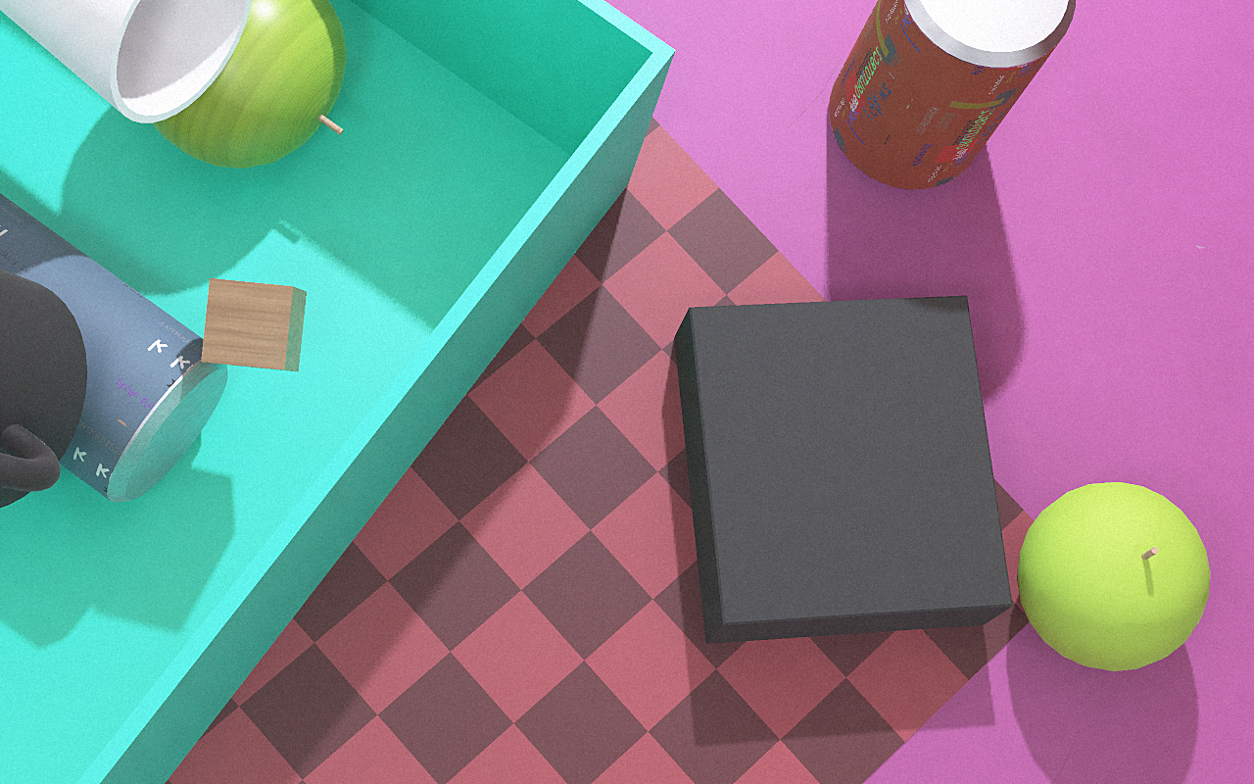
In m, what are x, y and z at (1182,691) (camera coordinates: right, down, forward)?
(0.216, 0.116, 0.823)

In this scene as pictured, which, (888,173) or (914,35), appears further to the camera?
(888,173)

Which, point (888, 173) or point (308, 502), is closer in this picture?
point (308, 502)

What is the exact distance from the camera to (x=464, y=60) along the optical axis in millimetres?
838

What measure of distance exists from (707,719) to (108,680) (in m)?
0.220

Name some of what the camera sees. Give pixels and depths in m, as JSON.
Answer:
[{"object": "can", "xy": [938, 82], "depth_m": 0.778}]

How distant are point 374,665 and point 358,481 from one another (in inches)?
3.79

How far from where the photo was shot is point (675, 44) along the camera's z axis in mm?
876

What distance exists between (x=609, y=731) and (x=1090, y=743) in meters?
0.186

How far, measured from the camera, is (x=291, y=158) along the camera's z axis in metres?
0.834

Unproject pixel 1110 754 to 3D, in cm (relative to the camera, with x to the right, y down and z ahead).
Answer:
(18.5, 13.9, 81.2)

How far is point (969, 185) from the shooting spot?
0.876m

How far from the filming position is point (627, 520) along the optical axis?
0.812m

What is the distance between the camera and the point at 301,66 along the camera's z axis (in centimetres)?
77.1

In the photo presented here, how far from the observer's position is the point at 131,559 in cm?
77.9

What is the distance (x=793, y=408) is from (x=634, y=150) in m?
0.116

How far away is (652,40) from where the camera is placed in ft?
2.430

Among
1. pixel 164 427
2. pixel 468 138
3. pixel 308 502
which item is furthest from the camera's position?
pixel 468 138
